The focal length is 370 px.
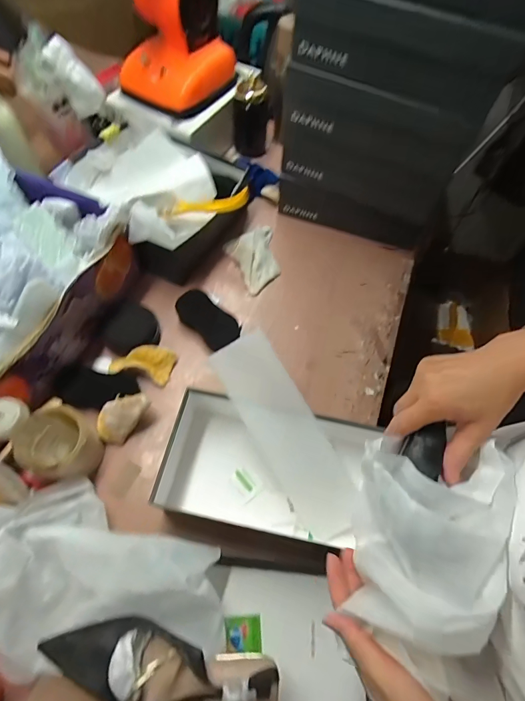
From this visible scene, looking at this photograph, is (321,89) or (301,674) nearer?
(301,674)

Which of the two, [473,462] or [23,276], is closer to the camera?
[473,462]

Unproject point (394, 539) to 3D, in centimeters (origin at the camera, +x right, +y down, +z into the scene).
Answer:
(11.2, 15.9, 31.7)

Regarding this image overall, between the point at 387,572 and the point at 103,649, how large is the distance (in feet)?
1.009

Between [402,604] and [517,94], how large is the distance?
3.216 feet

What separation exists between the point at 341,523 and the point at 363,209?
21.70 inches

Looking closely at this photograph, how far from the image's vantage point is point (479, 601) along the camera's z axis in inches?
10.46

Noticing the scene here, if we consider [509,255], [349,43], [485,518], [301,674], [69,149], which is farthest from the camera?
[509,255]

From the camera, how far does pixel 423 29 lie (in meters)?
0.450

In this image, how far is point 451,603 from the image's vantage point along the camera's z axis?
10.83 inches

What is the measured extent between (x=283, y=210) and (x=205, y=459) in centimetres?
52.7

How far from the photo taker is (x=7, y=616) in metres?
0.388

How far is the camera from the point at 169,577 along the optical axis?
41.1cm

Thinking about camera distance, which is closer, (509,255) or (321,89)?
(321,89)

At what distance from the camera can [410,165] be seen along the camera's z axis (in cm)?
63.9

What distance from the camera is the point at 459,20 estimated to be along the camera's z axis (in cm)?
43.4

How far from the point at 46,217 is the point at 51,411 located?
288 mm

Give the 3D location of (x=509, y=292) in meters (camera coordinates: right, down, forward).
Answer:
(0.787, -0.186, 1.189)

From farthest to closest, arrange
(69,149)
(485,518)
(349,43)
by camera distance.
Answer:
(69,149) → (349,43) → (485,518)

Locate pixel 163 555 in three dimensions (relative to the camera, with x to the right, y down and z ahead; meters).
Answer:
(-0.113, 0.232, 0.425)

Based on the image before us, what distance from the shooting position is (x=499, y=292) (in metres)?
1.210

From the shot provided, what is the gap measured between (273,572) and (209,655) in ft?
0.378

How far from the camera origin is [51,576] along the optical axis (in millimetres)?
430
